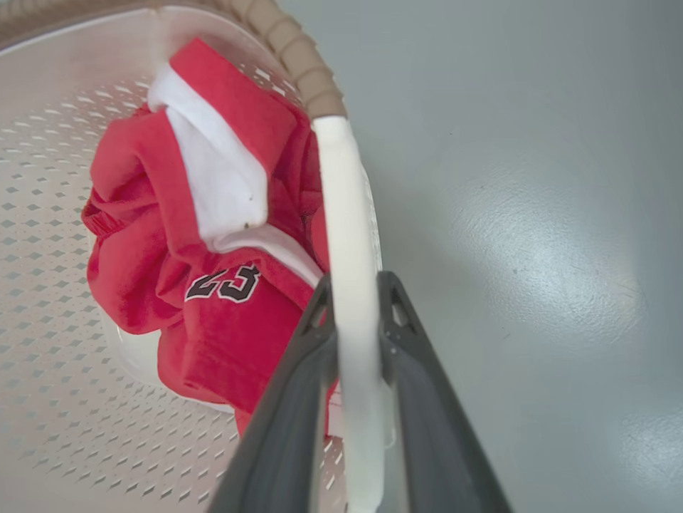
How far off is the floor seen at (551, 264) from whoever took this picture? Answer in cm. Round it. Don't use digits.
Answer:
Twenty centimetres
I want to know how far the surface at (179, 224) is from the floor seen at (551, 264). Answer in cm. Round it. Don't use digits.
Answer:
Nineteen centimetres
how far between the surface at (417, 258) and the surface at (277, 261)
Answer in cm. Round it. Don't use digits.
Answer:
Ten centimetres
